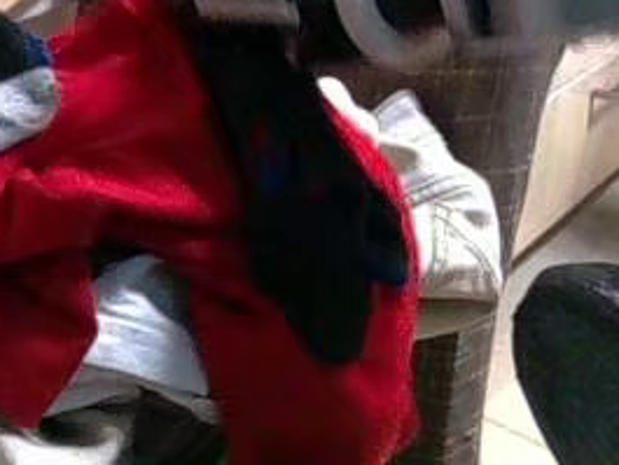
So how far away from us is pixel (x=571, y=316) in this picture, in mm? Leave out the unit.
95
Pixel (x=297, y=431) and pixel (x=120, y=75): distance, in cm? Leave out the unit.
14.0
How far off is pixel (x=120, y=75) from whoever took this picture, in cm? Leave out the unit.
33.0
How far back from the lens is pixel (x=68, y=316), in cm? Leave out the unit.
29.7
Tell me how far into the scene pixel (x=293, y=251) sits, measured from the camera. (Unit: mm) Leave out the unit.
324
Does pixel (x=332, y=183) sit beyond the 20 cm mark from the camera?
yes
